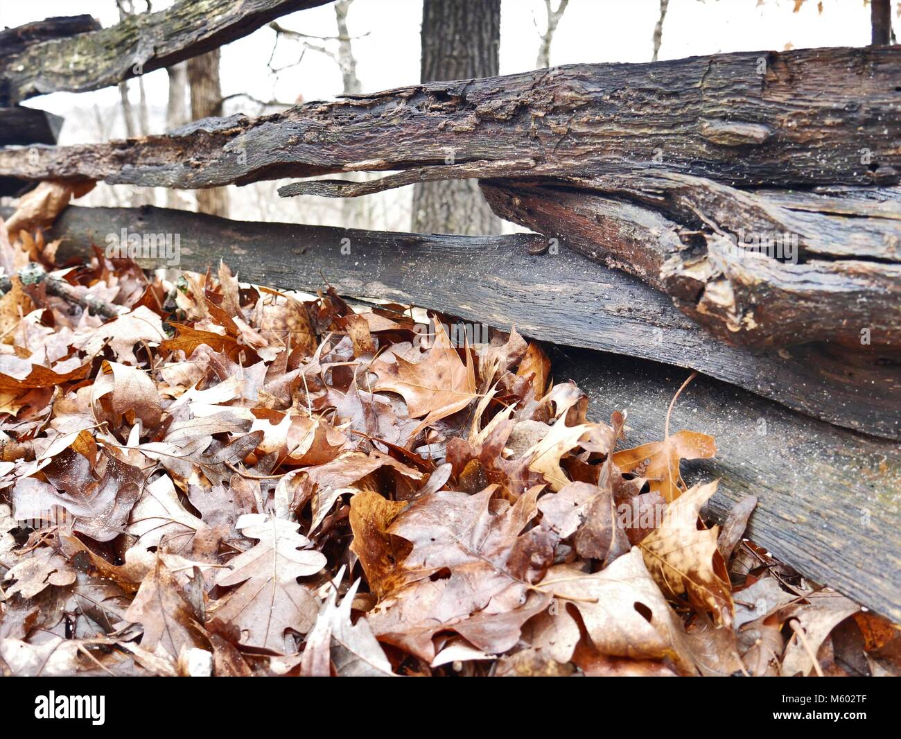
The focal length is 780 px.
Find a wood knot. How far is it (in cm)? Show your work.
Location: (735, 132)
Endpoints: (700, 129), (771, 135)
Size in the image = sqrt((771 - 700)^2 + (135 - 129)^2) = 71 px
Actual size ≈ 5.6 cm
Depth = focal length * actual size / size in the image = 780 * 5.6 / 71 = 61.5 cm
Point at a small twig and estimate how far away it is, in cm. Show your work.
Location: (805, 645)
Endpoints: (792, 619), (823, 676)
Size in the image = sqrt((823 - 792)^2 + (676 - 619)^2) = 65 px
Actual size ≈ 4.3 cm
Depth = focal length * actual size / size in the image = 780 * 4.3 / 65 = 51.6 cm
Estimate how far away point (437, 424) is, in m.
0.670
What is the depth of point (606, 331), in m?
0.702
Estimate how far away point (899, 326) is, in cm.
53.9
